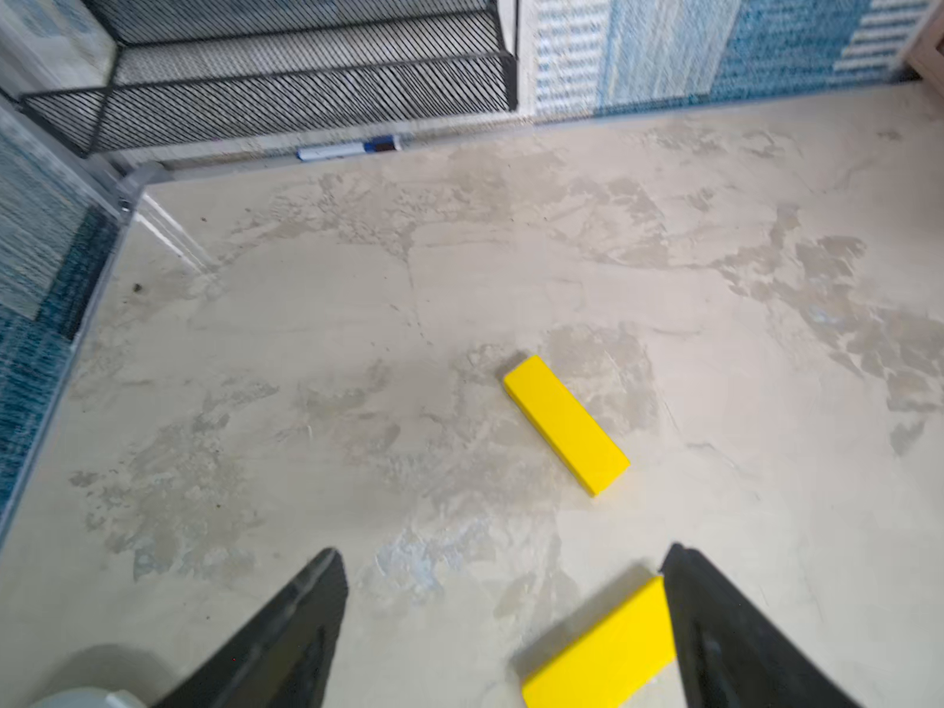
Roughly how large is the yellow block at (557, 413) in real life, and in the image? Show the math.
Real size ~ 9.2 cm
Edges: (518, 366), (612, 481)
Size in pixels = sqrt((612 - 518)**2 + (481 - 366)**2) = 149 px
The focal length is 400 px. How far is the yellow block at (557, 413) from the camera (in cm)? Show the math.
Distance from the camera = focal length * real size / size in pixels = 400 * 9.2 / 149 = 24.7 cm
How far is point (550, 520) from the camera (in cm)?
24.3
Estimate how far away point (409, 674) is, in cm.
21.1
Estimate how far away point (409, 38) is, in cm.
34.8
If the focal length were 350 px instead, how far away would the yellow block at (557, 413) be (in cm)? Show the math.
Distance from the camera = focal length * real size / size in pixels = 350 * 9.2 / 149 = 21.6 cm
